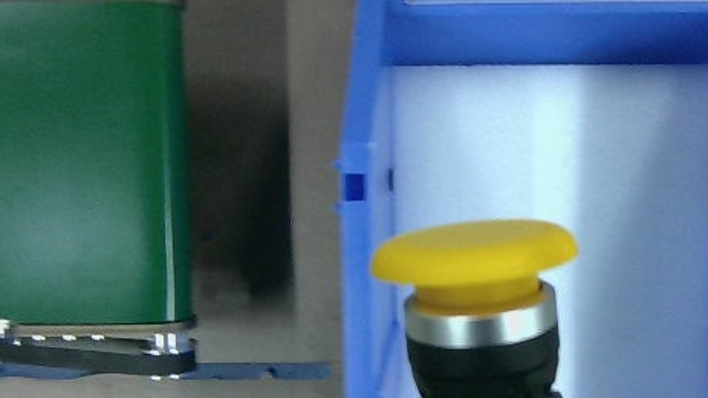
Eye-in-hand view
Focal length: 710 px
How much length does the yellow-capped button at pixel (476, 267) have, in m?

0.039 meters.

